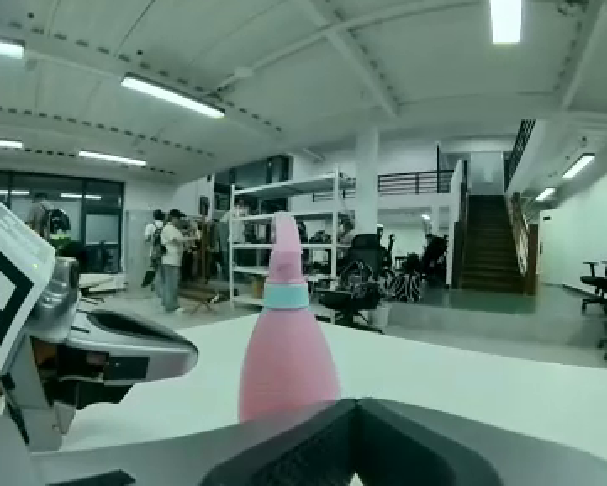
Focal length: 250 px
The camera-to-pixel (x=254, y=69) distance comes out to 2.62m.
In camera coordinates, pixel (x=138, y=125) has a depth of 3.70m.
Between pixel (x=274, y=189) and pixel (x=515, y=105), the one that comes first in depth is pixel (x=515, y=105).
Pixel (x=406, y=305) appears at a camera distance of 3.02m.
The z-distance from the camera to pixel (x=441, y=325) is 2.74m.
